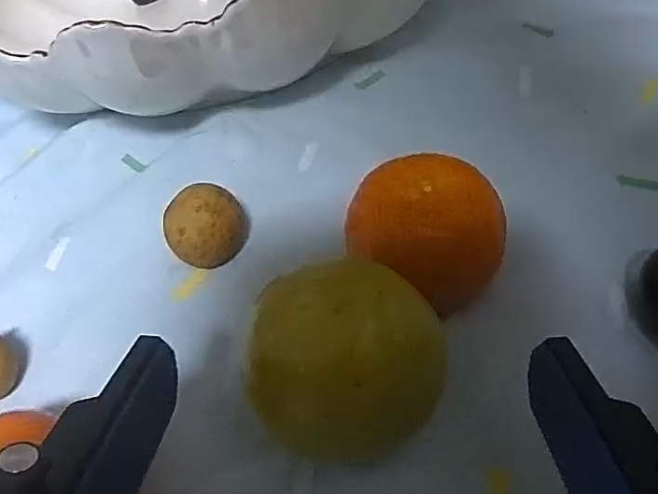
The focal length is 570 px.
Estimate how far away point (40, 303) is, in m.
0.172
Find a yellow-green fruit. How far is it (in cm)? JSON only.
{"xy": [344, 348], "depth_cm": 11.3}
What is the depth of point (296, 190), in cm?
19.8
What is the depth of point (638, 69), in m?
0.228
